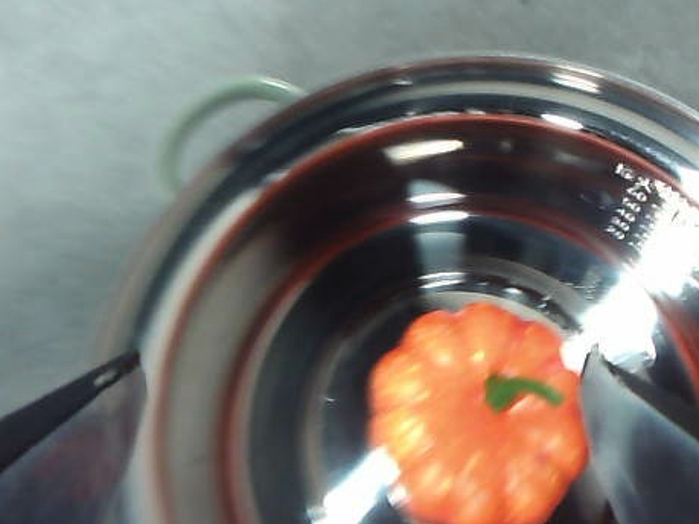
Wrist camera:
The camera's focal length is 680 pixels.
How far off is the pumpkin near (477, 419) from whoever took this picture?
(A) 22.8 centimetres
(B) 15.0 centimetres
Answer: (A) 22.8 centimetres
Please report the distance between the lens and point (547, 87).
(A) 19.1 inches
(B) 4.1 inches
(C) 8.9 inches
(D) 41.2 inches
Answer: (C) 8.9 inches
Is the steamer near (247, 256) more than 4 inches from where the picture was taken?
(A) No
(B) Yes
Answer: (B) Yes
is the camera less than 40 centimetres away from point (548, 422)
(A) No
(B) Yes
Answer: (B) Yes
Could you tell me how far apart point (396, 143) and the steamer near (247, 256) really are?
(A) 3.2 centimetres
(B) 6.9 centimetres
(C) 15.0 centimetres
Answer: (B) 6.9 centimetres
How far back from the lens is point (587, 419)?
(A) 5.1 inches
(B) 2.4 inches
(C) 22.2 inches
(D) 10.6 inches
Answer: (A) 5.1 inches
